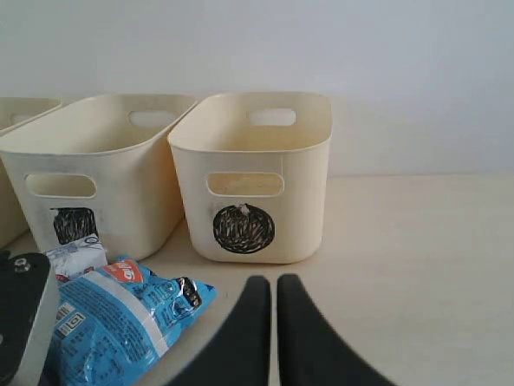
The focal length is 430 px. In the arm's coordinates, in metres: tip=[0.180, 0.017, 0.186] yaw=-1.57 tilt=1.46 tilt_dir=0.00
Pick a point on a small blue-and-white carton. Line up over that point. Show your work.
Small blue-and-white carton: pixel (79, 258)
Going straight down, the gripper lands: below the image
Error right in the image ≈ -0.189 m
Error up in the image ≈ 0.249 m
Image right, in the arm's axes = (cos(yaw), sin(yaw)) = (cos(-1.57), sin(-1.57)) = (0.001, -1.000)
Image up, in the arm's axes = (-sin(yaw), cos(yaw)) = (1.000, 0.001)
Move = error right × image right + error up × image up = -0.189 × (0.001, -1.000) + 0.249 × (1.000, 0.001) = (0.249, 0.189) m
Target = tip + move = (0.180, 0.017) + (0.249, 0.189) = (0.429, 0.206) m
Distance to move = √(0.249² + 0.189²) = 0.313 m
Already lined up (within 0.02 m)? 0.313 ≥ 0.02, so no
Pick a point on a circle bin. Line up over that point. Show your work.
Circle bin: pixel (251, 173)
Going straight down, the gripper lands: below the image
Error right in the image ≈ -0.022 m
Error up in the image ≈ 0.295 m
Image right, in the arm's axes = (cos(yaw), sin(yaw)) = (cos(-1.57), sin(-1.57)) = (0.001, -1.000)
Image up, in the arm's axes = (-sin(yaw), cos(yaw)) = (1.000, 0.001)
Move = error right × image right + error up × image up = -0.022 × (0.001, -1.000) + 0.295 × (1.000, 0.001) = (0.295, 0.022) m
Target = tip + move = (0.180, 0.017) + (0.295, 0.022) = (0.475, 0.039) m
Distance to move = √(0.295² + 0.022²) = 0.296 m
Already lined up (within 0.02 m)? 0.296 ≥ 0.02, so no
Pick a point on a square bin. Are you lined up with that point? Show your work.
Square bin: pixel (86, 173)
Going straight down, the gripper lands: below the image
Error right in the image ≈ -0.188 m
Error up in the image ≈ 0.302 m
Image right, in the arm's axes = (cos(yaw), sin(yaw)) = (cos(-1.57), sin(-1.57)) = (0.001, -1.000)
Image up, in the arm's axes = (-sin(yaw), cos(yaw)) = (1.000, 0.001)
Move = error right × image right + error up × image up = -0.188 × (0.001, -1.000) + 0.302 × (1.000, 0.001) = (0.302, 0.188) m
Target = tip + move = (0.180, 0.017) + (0.302, 0.188) = (0.482, 0.205) m
Distance to move = √(0.302² + 0.188²) = 0.356 m
Lined up (within 0.02 m)? 0.356 ≥ 0.02, so no
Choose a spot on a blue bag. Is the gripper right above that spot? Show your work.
Blue bag: pixel (113, 330)
Going straight down, the gripper lands: below the image
Error right in the image ≈ -0.126 m
Error up in the image ≈ 0.156 m
Image right, in the arm's axes = (cos(yaw), sin(yaw)) = (cos(-1.57), sin(-1.57)) = (0.001, -1.000)
Image up, in the arm's axes = (-sin(yaw), cos(yaw)) = (1.000, 0.001)
Move = error right × image right + error up × image up = -0.126 × (0.001, -1.000) + 0.156 × (1.000, 0.001) = (0.156, 0.126) m
Target = tip + move = (0.180, 0.017) + (0.156, 0.126) = (0.336, 0.143) m
Distance to move = √(0.156² + 0.126²) = 0.201 m
Lined up (within 0.02 m)? 0.201 ≥ 0.02, so no
